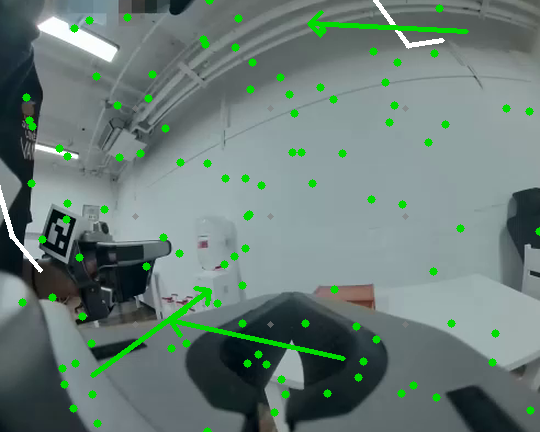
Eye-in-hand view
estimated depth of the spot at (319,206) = 110 centimetres.
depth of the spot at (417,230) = 76 centimetres.
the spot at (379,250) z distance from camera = 88 centimetres.
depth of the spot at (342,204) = 102 centimetres.
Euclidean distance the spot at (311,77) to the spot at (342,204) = 123 centimetres.
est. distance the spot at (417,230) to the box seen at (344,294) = 66 centimetres.
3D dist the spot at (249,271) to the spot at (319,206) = 79 centimetres.
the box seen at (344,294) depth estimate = 58 centimetres.
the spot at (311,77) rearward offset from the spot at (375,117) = 29 centimetres.
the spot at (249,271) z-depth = 137 centimetres.
